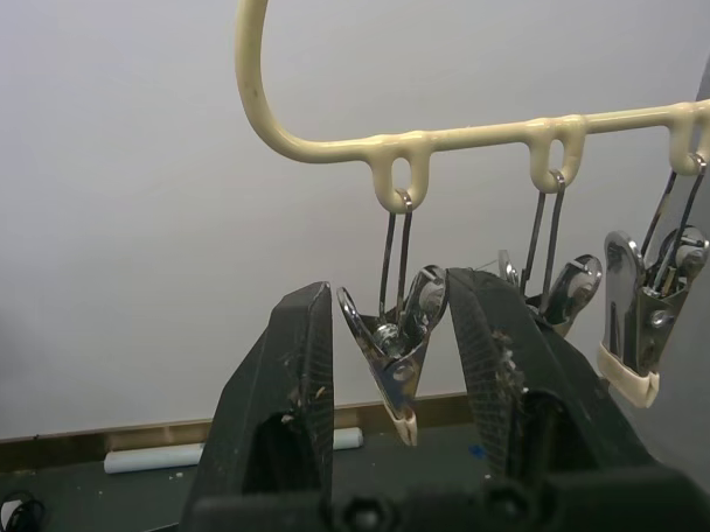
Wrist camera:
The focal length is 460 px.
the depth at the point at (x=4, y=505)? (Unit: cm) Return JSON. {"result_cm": 70.0}
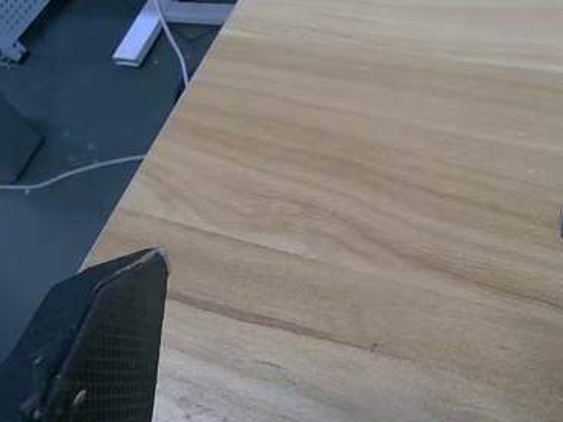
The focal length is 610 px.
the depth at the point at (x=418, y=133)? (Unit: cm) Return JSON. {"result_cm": 21.6}
